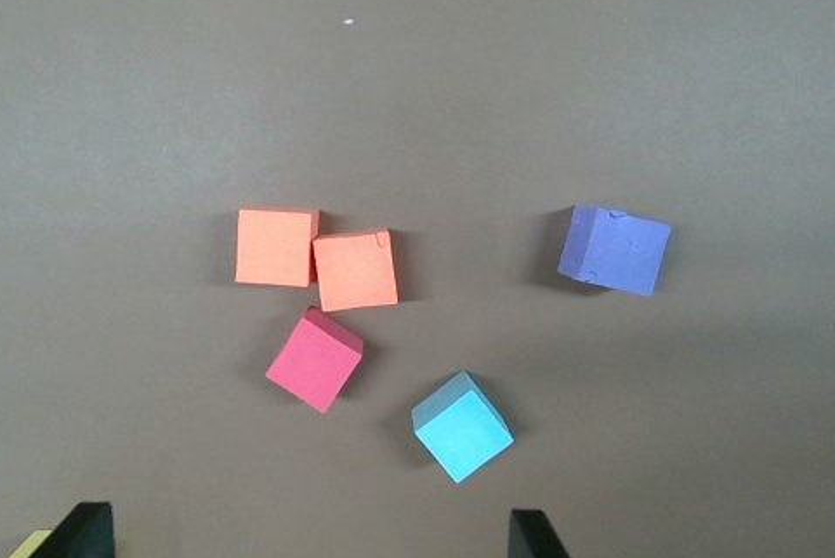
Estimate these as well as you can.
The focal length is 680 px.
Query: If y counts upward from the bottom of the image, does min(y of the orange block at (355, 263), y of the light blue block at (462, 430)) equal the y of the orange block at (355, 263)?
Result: no
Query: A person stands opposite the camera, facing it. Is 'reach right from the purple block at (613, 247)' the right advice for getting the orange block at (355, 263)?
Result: yes
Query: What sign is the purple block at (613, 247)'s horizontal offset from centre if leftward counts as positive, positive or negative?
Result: negative
